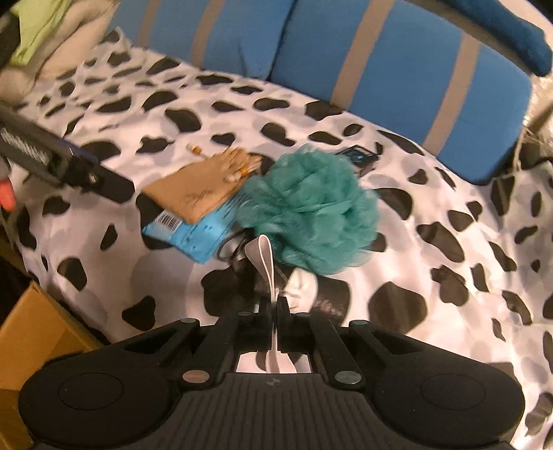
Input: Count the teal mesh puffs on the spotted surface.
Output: Just one.
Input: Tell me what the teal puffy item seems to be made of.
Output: It seems to be made of bunched-up mesh netting.
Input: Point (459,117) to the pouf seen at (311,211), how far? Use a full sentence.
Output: The direct distance between point (459,117) and the pouf seen at (311,211) works out to 46 cm.
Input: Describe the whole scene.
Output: A small pile of items, including a puffy teal mesh item, a tan piece and a bright blue packet, sits on a white surface with black spots. Blue padding with tan stripes runs along the back. Black gripper parts reach in from the bottom, and another dark device pokes in from the left.
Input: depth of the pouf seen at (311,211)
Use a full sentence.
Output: The distance between the camera and the pouf seen at (311,211) comes out to 21 cm.
